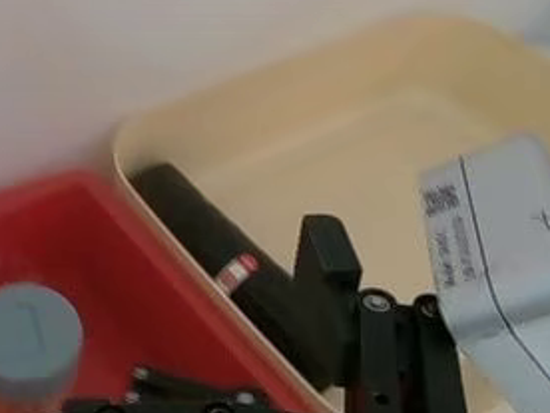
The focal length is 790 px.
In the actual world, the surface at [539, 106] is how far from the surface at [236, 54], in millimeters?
240 mm.

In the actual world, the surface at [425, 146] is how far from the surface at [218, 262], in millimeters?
264 mm.

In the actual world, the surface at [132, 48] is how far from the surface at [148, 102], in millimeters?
51 mm.

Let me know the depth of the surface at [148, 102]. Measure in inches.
19.1 in.

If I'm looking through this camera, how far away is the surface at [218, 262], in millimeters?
434 mm.

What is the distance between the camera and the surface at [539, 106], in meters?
0.615 m.

